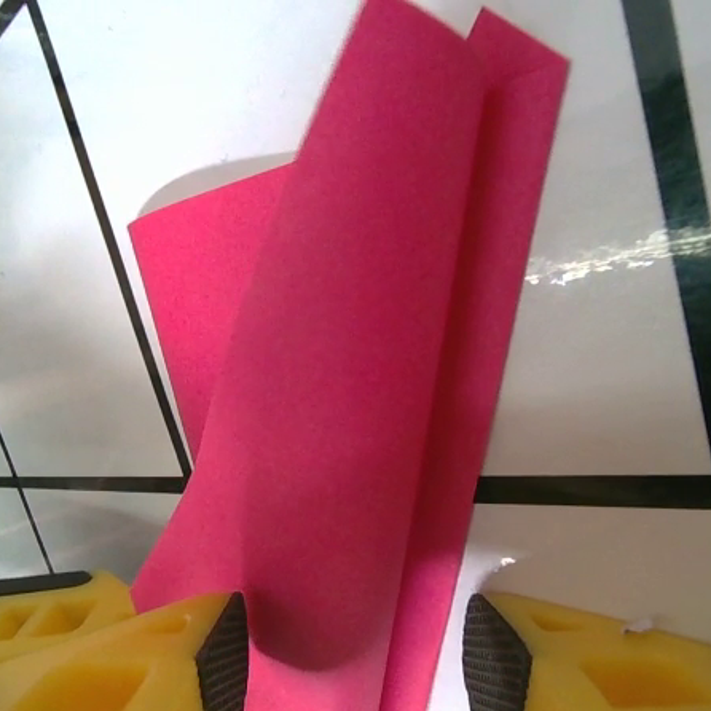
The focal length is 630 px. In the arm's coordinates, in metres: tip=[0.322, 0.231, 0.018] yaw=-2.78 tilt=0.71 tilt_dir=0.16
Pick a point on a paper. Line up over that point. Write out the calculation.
Paper: at (333, 294)
Spot straight below the gripper: (362, 621)
Error right in the picture ≈ -0.001 m
Error up in the picture ≈ 0.049 m
Picture right, in the arm's axes = (cos(yaw), sin(yaw)) = (cos(-2.78), sin(-2.78)) = (-0.935, -0.354)
Picture up, in the arm's axes = (-sin(yaw), cos(yaw)) = (0.354, -0.935)
Move = error right × picture right + error up × picture up = -0.001 × (-0.935, -0.354) + 0.049 × (0.354, -0.935) = (0.018, -0.045) m
Goal = tip + move = (0.322, 0.231) + (0.018, -0.045) = (0.340, 0.186) m
Distance to move = √(0.018² + (-0.045)²) = 0.048 m
Lined up before the move (within 0.02 m)? 0.048 ≥ 0.02, so no
